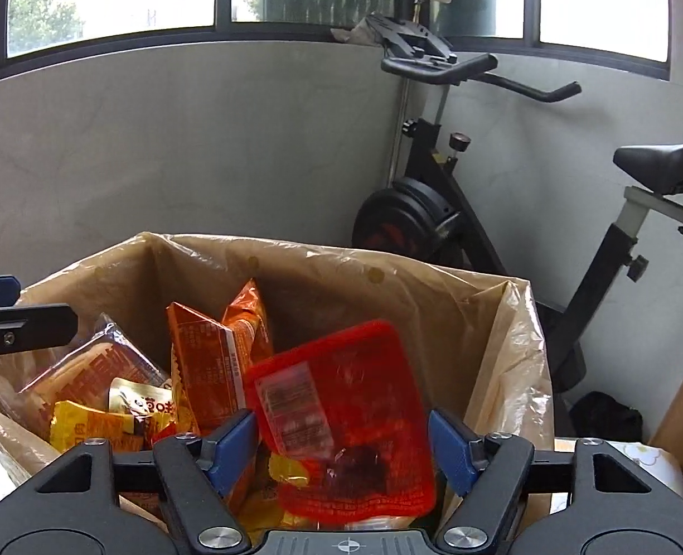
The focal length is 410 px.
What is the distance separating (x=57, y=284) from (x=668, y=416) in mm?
649

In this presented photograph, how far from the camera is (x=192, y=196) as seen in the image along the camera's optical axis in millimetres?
1175

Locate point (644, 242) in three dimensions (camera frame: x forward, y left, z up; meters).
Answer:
(0.837, -0.749, 0.109)

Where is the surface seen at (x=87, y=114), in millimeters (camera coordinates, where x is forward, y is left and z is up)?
(906, 671, 453)

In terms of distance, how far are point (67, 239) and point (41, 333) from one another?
3.538ft

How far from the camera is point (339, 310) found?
270 mm

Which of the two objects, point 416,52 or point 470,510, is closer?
point 470,510

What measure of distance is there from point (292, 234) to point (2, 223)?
945 millimetres

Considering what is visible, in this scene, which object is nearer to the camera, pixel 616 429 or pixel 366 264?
pixel 366 264

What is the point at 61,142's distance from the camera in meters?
0.889

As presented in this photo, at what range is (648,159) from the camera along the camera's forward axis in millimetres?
573

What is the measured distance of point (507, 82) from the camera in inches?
40.40

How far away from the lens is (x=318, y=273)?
0.271m

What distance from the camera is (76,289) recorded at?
0.260 meters

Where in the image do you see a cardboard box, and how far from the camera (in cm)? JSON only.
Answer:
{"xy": [340, 274], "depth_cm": 26.6}

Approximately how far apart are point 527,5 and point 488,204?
2.381 ft

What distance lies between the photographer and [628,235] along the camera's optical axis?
66.9cm

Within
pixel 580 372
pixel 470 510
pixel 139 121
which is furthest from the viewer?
pixel 139 121
